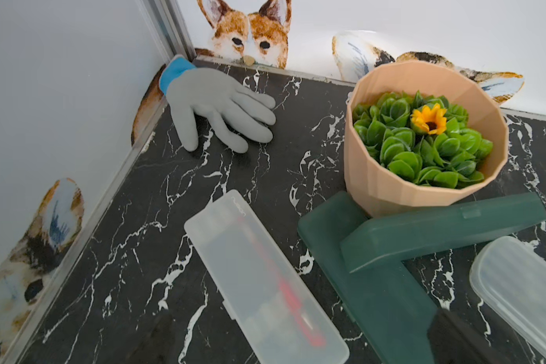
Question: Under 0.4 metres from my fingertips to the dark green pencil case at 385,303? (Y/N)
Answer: Y

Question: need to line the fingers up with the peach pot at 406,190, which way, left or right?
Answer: right

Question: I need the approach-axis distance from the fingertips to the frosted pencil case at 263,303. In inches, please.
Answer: 4.3 inches

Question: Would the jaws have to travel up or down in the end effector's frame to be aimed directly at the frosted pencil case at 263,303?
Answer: down

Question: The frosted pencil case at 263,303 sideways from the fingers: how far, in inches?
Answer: 1.5 inches to the left

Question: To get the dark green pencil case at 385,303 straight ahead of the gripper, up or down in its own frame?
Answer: down

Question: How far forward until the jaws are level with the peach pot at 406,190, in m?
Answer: 0.116 metres

